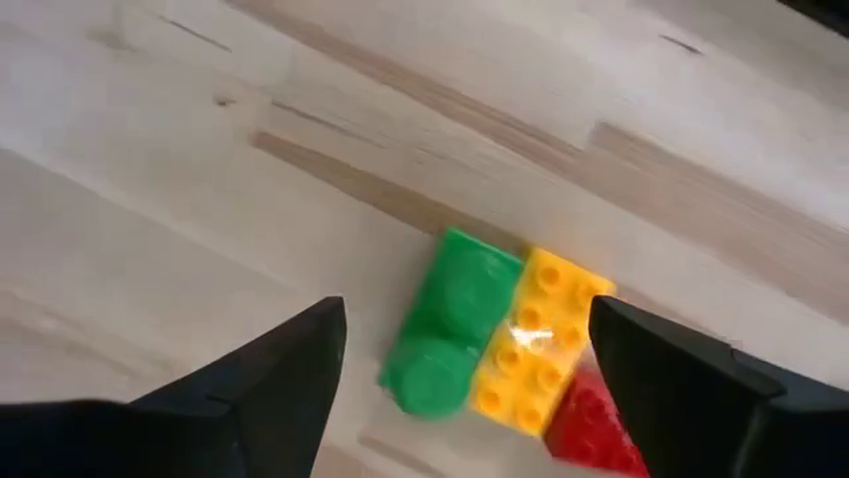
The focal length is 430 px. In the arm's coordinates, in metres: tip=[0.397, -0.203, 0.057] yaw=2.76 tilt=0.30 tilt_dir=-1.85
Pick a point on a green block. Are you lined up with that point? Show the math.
Green block: at (445, 337)
Going straight down, the gripper lands at: (468, 293)
Offset right in the picture ≈ -0.007 m
Offset up in the picture ≈ -0.016 m
Picture right, in the arm's axes = (cos(yaw), sin(yaw)) = (cos(2.76), sin(2.76)) = (-0.928, 0.372)
Picture up, in the arm's axes = (-sin(yaw), cos(yaw)) = (-0.372, -0.928)
Move = offset right × picture right + offset up × picture up = -0.007 × (-0.928, 0.372) + (-0.016) × (-0.372, -0.928) = (0.012, 0.012) m
New position = tip + move = (0.397, -0.203) + (0.012, 0.012) = (0.409, -0.191) m
Length of the move = √(0.012² + 0.012²) = 0.017 m
Lined up (within 0.02 m)? 0.017 < 0.02, so yes
